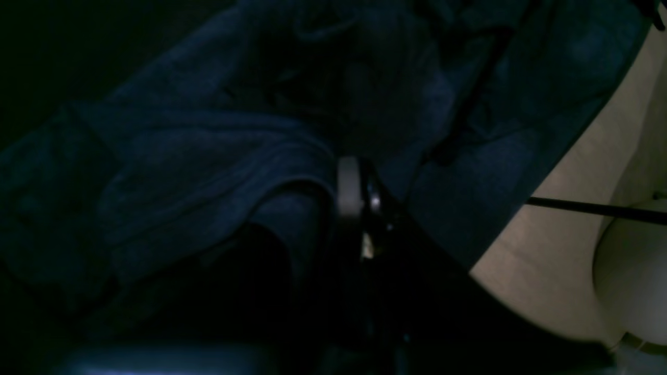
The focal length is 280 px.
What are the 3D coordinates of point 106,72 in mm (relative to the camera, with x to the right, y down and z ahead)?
(-102, -52, 122)

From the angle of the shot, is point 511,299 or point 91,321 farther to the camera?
point 511,299

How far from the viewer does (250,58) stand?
0.129 metres

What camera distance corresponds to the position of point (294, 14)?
0.420 feet

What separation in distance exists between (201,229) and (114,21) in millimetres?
97

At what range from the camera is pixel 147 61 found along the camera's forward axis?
0.123 m

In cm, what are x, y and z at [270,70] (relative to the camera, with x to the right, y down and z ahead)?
(-3.2, -5.6, 13.2)

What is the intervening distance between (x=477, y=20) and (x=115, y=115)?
7.23 inches

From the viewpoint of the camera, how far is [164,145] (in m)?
0.129

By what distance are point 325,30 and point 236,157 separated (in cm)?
7.2

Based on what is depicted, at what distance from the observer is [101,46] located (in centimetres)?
12.1

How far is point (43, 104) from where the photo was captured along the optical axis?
0.121 metres

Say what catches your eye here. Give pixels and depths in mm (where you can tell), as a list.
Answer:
- shirt [182, 157]: 130 mm
- black cable [598, 208]

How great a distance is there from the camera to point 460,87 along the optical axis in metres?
0.154

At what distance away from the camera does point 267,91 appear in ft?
0.443

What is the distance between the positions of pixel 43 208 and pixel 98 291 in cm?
4.5

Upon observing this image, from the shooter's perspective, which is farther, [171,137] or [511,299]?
[511,299]

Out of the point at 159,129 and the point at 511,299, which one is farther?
the point at 511,299
